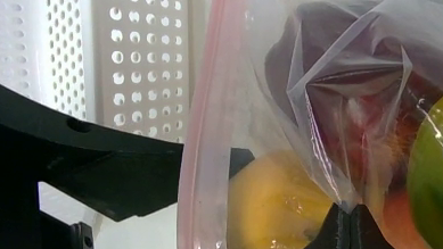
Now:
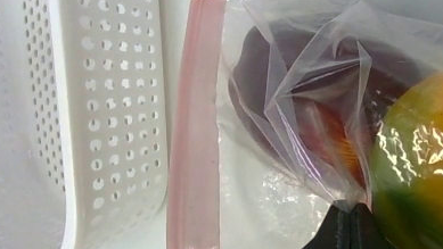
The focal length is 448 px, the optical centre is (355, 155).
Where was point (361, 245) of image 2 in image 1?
on the gripper
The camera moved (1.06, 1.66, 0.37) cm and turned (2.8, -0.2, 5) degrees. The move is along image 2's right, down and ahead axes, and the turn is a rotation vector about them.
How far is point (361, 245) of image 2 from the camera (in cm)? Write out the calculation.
Match in image 1: it moves with the camera, so can't triangulate
Depth by eye ≈ 10.4 cm
